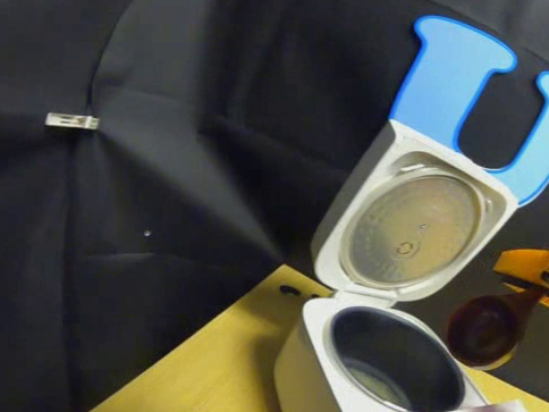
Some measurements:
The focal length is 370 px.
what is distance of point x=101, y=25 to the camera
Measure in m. ~0.490 meters
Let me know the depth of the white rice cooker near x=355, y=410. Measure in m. ~0.273 meters
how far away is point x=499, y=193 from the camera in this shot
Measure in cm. ~39.7 centimeters
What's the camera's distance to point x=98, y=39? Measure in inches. ~19.7 inches
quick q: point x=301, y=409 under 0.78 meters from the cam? yep
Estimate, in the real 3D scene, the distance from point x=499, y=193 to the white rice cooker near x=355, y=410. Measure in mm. ~338 millimeters
